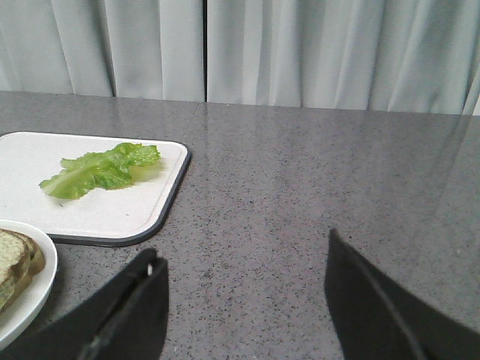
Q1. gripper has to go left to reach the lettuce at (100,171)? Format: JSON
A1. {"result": true}

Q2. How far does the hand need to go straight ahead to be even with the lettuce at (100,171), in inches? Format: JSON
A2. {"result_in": 14.1}

